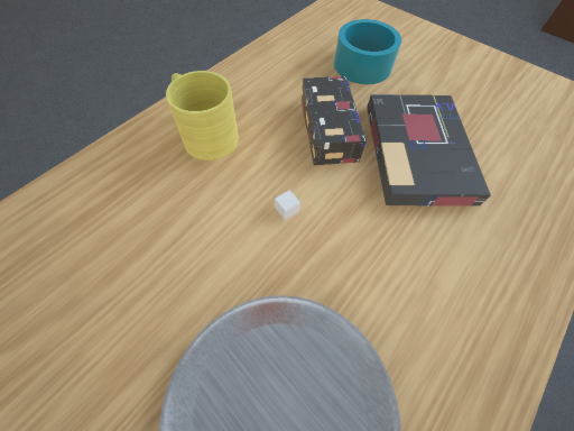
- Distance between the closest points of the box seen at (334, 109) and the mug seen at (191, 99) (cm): 9.5 cm
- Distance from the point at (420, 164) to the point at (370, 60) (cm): 18.4 cm
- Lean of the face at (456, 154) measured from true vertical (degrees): 90 deg
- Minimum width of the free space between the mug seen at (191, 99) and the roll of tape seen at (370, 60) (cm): 19.8 cm
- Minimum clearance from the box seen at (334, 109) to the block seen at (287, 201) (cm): 6.1 cm
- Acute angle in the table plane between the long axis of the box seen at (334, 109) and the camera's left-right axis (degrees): 84 deg
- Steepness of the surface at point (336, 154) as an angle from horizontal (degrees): 90 deg
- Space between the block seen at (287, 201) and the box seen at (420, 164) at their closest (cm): 10.5 cm
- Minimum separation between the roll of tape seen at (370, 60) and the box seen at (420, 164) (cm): 5.3 cm
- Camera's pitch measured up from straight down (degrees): 30 deg
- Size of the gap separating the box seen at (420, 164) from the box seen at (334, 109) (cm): 2.3 cm
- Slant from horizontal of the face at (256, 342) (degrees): 0 deg
